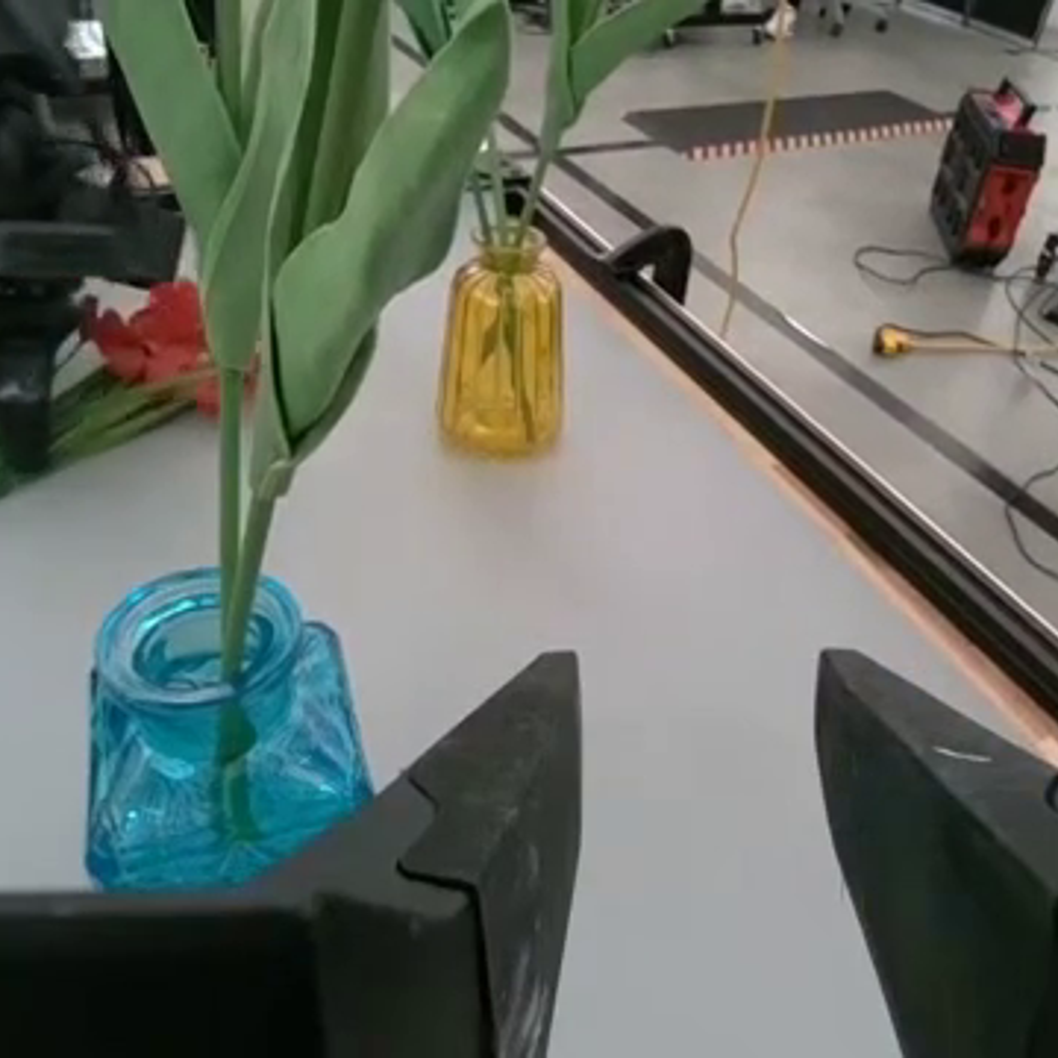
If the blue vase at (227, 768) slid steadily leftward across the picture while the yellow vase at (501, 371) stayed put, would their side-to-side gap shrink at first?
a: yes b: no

b

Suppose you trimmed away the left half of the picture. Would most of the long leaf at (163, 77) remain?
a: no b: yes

a

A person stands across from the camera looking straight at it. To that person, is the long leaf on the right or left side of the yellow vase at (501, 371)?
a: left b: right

b

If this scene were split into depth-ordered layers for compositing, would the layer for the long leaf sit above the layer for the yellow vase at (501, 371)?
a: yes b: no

a

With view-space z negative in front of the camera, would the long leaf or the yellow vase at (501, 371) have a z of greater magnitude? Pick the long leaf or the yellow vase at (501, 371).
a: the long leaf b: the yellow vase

b

